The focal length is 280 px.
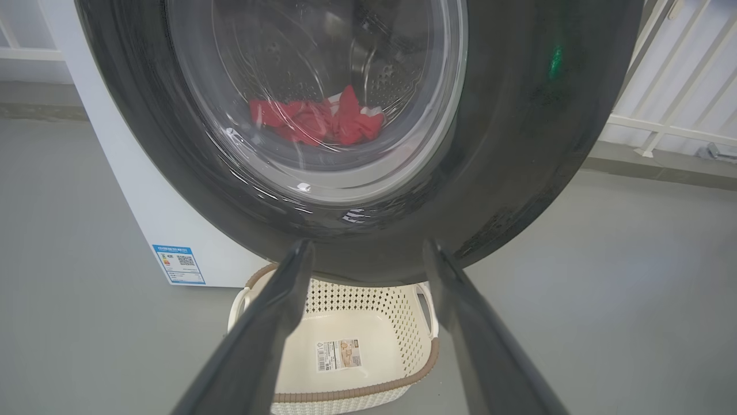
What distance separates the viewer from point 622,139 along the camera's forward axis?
1358 millimetres

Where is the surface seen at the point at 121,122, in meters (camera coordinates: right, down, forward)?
(-0.313, -0.103, 0.346)

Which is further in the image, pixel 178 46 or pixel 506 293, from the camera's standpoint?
pixel 506 293

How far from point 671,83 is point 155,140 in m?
1.86

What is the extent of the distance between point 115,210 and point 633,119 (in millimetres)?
2027

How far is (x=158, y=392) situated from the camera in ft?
1.39

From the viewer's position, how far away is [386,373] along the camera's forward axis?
477 millimetres

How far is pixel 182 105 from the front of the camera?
1.076 ft

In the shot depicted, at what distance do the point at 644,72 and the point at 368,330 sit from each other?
1.57 m

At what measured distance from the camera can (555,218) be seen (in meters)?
0.91

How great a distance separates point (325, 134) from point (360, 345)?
378mm

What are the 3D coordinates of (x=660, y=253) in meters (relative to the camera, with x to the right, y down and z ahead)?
(0.903, 0.156, 0.817)

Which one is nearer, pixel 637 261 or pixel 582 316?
pixel 582 316

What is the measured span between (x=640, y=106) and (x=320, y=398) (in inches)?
68.36

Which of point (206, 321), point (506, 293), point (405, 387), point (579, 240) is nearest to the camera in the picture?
point (405, 387)

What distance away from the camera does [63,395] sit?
0.40 meters

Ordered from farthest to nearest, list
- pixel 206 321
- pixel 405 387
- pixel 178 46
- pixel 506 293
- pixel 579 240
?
pixel 579 240
pixel 506 293
pixel 206 321
pixel 405 387
pixel 178 46

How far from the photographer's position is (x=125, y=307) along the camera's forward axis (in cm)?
52.4

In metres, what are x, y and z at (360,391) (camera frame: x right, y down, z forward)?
(-0.007, 0.228, 0.336)

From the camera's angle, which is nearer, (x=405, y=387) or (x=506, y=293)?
(x=405, y=387)

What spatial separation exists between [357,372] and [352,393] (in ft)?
0.50

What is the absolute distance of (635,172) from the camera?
1.24 meters

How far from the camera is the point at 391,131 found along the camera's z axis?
1.321ft
